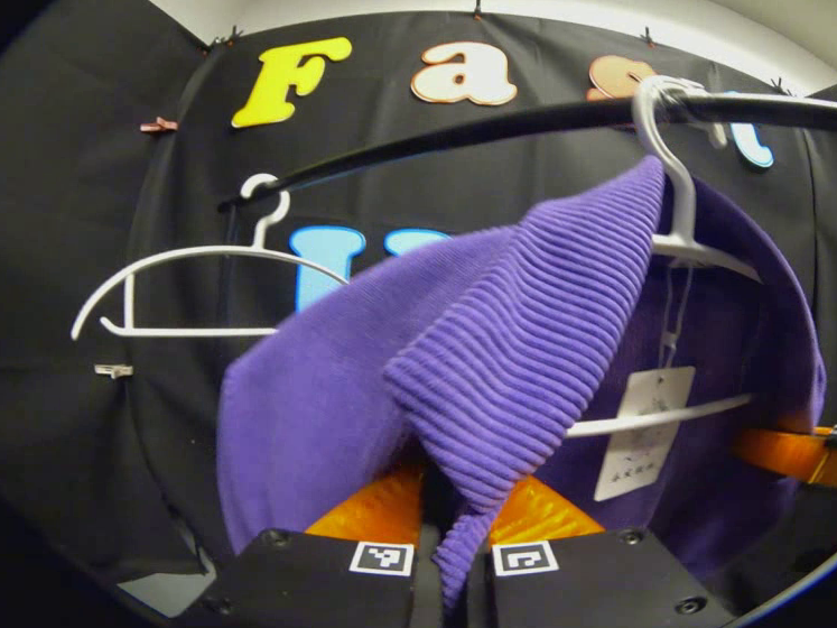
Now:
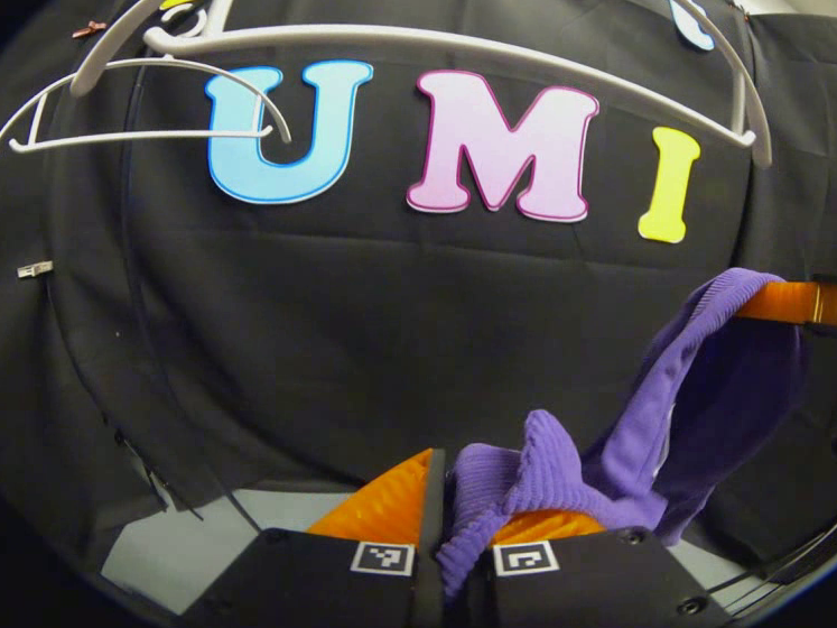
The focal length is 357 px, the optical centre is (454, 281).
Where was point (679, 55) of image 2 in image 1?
[740, 179]
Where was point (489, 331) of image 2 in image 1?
hidden
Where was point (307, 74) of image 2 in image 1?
[389, 242]
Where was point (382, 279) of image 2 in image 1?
hidden
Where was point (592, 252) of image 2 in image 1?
hidden
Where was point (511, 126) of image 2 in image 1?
hidden
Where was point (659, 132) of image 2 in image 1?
hidden
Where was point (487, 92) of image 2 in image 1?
hidden
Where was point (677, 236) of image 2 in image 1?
hidden
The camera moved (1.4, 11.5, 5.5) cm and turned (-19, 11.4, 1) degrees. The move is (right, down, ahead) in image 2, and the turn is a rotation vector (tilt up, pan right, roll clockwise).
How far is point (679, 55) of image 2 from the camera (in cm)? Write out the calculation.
In image 1: (740, 179)
Lens distortion: too large to triangulate
Estimated depth ≈ 52.5 cm
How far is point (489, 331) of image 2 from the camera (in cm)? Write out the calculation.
In image 1: hidden, so can't triangulate
Estimated depth ≈ 69.2 cm
